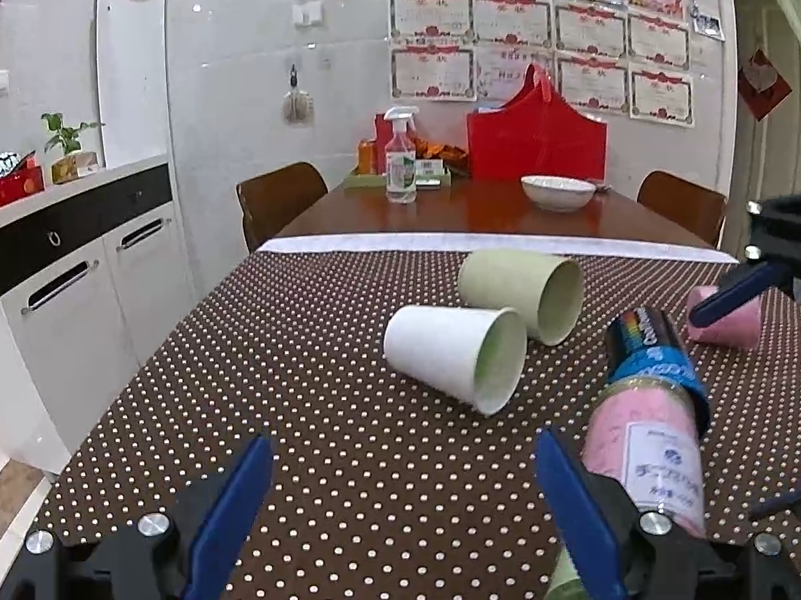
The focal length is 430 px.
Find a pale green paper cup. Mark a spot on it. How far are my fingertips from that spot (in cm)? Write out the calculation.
Where the fingertips would meet: at (399, 437), depth ~ 13.1 cm
Pale green paper cup: at (539, 285), depth ~ 33.5 cm
Forward = object depth - fingertip depth = 33.5 - 13.1 = 20.4 cm
Right of the fingertips ~ 11.2 cm
Down from the fingertips ~ -6.8 cm
Distance = sqrt(forward**2 + right**2 + down**2) = sqrt(20.4**2 + 11.2**2 + (-6.8)**2) = 24.2 cm
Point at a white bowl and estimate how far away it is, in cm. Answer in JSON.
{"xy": [555, 194], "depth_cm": 81.2}
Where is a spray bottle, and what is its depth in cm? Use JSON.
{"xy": [399, 150], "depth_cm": 88.5}
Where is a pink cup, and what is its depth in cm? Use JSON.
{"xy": [740, 329], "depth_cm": 31.9}
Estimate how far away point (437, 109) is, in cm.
127.1
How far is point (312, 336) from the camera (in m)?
0.39
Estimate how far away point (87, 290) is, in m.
0.99
